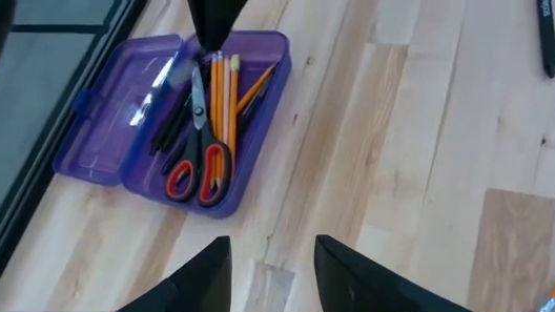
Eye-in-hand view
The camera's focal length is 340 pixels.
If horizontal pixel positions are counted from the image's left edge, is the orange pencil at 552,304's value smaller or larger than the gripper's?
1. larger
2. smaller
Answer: 1.
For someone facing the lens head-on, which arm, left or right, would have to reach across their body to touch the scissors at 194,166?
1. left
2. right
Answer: 1.
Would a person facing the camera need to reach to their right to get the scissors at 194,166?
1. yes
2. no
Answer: 1.
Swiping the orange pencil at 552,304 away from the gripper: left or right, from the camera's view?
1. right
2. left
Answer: 1.
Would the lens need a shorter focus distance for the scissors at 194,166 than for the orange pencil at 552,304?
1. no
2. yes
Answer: 1.
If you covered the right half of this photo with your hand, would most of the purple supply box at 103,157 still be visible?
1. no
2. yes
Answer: 2.
